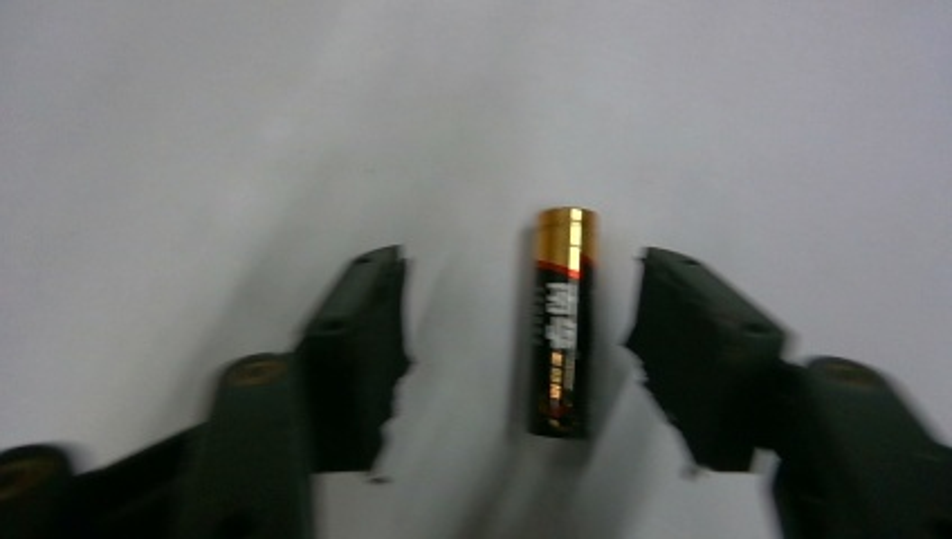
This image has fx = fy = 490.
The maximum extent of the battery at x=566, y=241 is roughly 0.049 meters.
